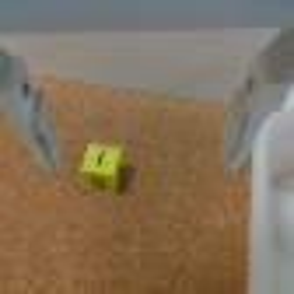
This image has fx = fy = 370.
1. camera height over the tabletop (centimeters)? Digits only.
34.3
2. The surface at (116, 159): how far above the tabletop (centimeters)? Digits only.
3.5
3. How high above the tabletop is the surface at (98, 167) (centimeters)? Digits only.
3.6
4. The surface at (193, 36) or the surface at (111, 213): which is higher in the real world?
surface at (193, 36)
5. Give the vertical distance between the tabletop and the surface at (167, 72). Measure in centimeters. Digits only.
1.8
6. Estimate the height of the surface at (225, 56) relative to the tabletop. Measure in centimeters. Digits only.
4.1
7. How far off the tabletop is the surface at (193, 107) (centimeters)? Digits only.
0.0
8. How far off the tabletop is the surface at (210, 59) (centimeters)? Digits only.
3.8
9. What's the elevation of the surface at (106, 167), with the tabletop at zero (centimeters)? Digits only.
3.6
